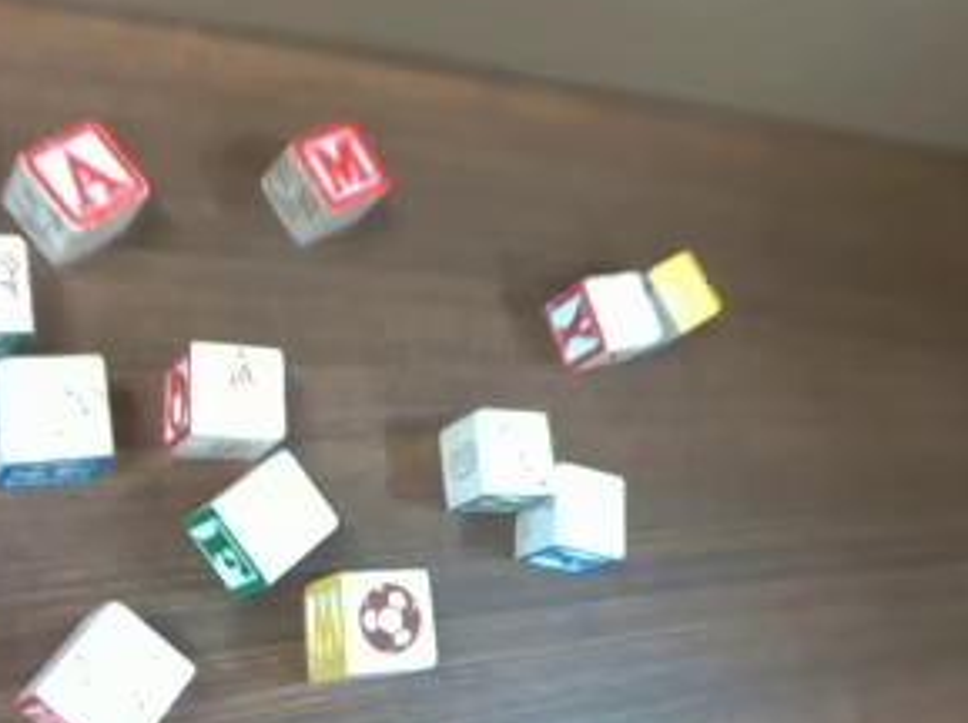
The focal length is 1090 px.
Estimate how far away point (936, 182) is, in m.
0.679
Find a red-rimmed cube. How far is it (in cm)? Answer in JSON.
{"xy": [326, 182], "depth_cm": 39.2}
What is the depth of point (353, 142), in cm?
40.6
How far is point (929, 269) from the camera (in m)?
0.634
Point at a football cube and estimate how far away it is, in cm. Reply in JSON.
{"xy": [370, 607], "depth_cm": 33.2}
